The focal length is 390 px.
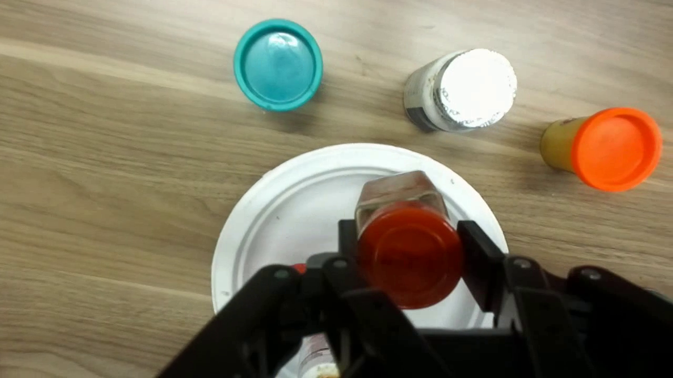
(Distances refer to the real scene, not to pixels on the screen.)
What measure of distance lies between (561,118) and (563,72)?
3.2 centimetres

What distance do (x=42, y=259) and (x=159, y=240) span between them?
0.091 meters

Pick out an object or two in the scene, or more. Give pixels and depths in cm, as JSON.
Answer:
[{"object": "teal-lidded tub", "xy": [278, 64], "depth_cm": 22.4}]

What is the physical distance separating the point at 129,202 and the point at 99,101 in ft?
0.247

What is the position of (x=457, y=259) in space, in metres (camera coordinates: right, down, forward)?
(0.047, 0.027, 0.153)

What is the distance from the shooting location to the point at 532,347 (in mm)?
81

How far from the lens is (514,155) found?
0.288 m

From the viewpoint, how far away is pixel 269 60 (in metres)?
0.223

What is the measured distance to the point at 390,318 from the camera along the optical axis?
92 millimetres

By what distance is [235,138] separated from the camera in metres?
0.281

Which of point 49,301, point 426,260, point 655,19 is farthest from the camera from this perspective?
point 49,301

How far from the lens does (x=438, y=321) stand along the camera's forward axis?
31.1 cm

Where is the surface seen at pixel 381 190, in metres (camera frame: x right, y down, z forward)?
(0.022, 0.000, 0.197)

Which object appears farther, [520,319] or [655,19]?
[655,19]

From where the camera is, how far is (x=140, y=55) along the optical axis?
26.9 cm

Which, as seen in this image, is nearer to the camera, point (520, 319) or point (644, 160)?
point (520, 319)

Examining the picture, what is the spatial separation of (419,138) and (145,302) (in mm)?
247

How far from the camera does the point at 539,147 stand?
0.287m
